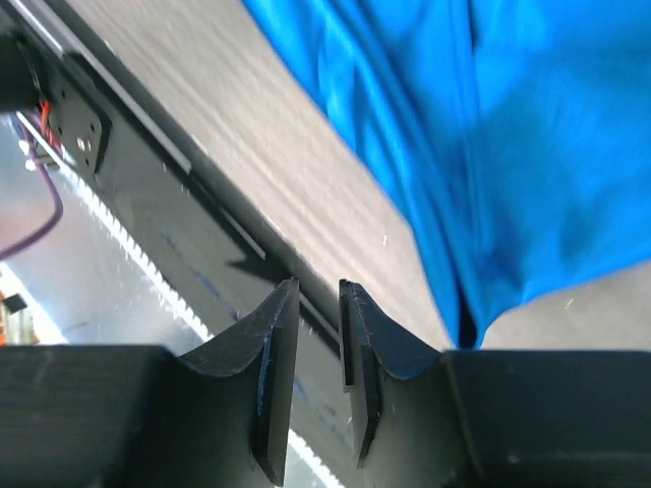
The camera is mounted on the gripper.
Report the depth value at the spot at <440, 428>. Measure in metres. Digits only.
0.036
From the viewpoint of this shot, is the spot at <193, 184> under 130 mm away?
No.
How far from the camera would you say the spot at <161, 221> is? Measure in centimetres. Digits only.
33.4
